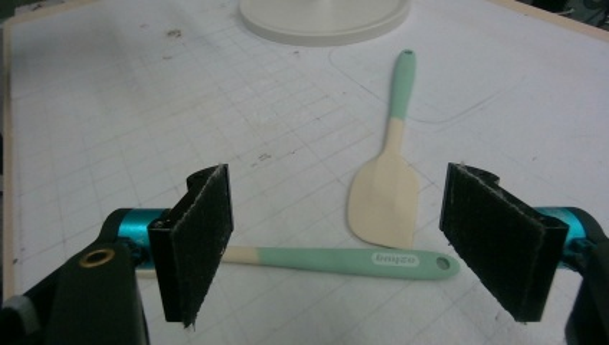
If I'm looking through this camera, how far away is the spatula near [388, 178]? Tell me briefly. 203 mm or so.
Judging by depth only, is the brush near [345, 260] nearer to the viewer than the spot at pixel [568, 216]? No.
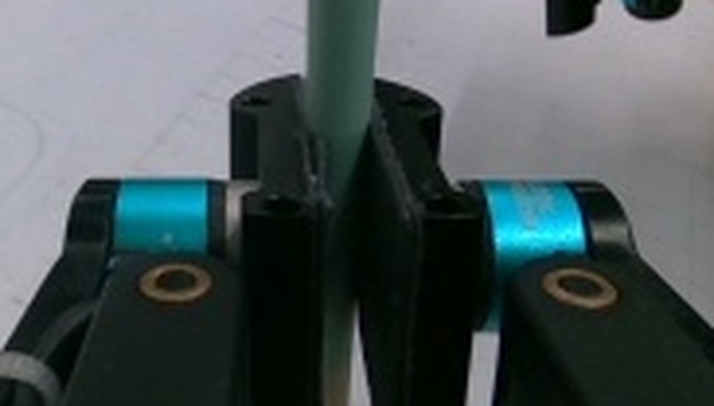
If I'm looking through this camera, how far away is the spot at pixel [489, 138]? Tell me briefly. 393 mm or so.
Judging by depth only, is the spot at pixel [142, 232] nearer to the viewer than the spot at pixel [107, 111]? Yes.
